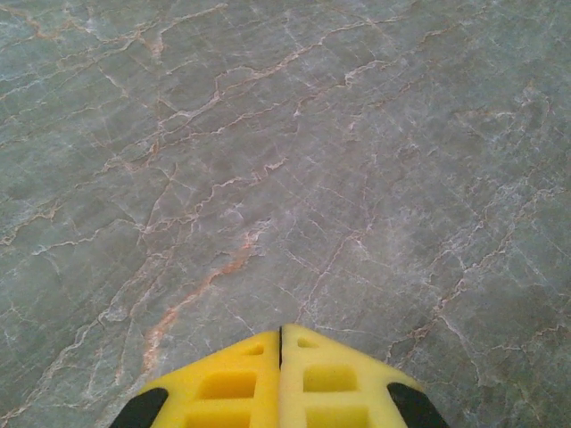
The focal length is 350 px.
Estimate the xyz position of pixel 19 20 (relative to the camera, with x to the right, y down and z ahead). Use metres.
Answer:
(-0.182, -0.136, 0.243)

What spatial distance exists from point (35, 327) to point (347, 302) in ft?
0.529

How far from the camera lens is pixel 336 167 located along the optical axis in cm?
22.6

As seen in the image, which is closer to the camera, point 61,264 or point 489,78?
point 61,264

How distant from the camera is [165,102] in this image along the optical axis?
9.08 inches

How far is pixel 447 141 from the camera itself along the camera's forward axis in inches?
9.56

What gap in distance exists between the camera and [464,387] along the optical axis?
185 mm

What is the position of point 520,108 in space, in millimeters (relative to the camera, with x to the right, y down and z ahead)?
(180, -80, 262)

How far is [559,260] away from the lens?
21.8cm

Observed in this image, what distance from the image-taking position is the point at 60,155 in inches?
8.23

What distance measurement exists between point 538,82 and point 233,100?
239mm

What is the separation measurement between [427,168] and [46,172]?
9.33 inches

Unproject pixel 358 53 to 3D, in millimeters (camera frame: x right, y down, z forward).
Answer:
(58, -123, 265)

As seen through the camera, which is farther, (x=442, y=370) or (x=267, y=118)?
(x=267, y=118)

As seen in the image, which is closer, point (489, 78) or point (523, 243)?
point (523, 243)

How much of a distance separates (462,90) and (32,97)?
11.75 inches

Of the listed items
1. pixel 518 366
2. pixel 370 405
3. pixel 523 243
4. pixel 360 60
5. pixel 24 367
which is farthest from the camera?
pixel 360 60

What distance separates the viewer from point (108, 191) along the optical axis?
0.204 meters

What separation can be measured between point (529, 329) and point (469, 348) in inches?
1.57

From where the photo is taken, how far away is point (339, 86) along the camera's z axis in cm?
25.1

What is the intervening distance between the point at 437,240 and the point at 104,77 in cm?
24.0

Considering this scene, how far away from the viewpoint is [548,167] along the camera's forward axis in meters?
0.244

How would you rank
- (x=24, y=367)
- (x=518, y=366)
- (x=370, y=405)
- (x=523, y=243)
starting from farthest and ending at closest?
1. (x=523, y=243)
2. (x=518, y=366)
3. (x=24, y=367)
4. (x=370, y=405)
